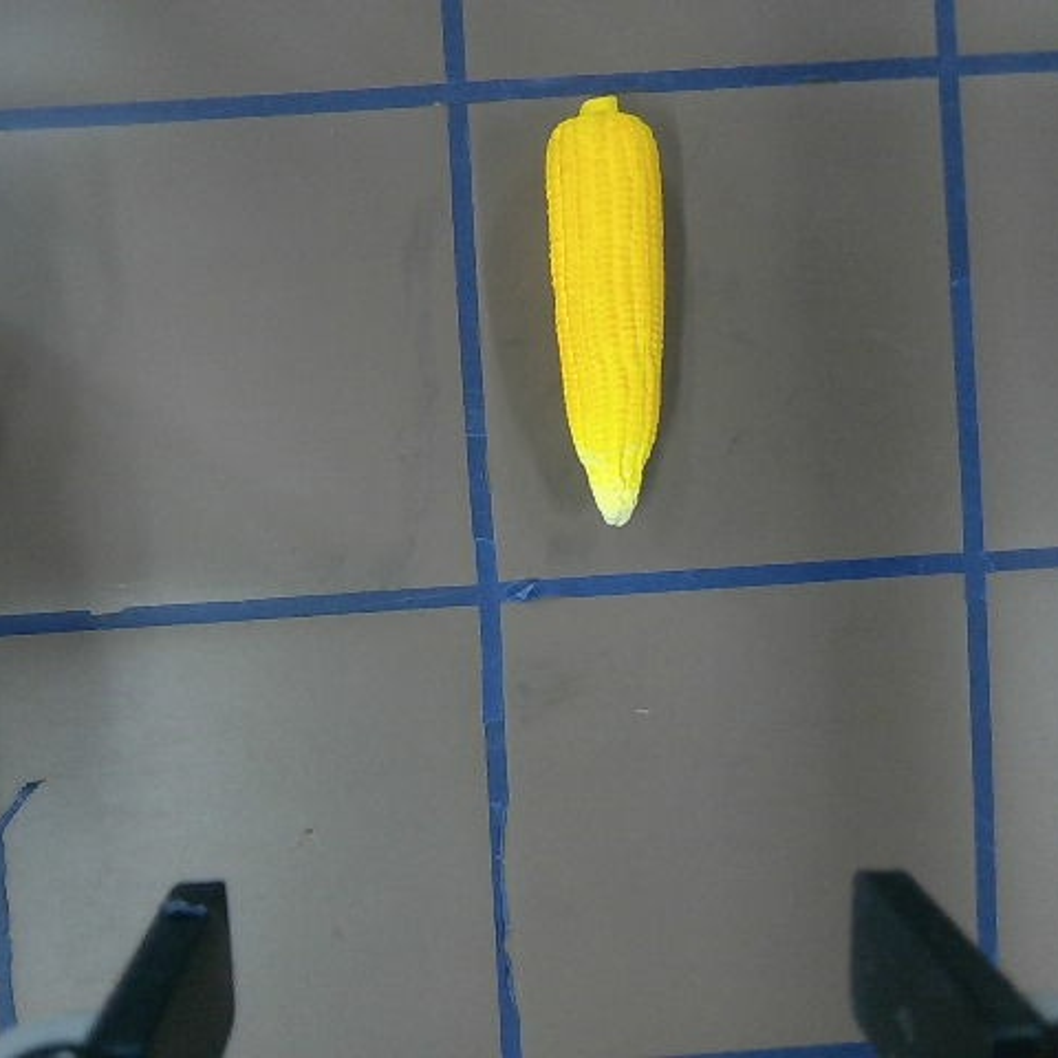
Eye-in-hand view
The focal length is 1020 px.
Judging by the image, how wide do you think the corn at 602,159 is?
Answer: approx. 4.6cm
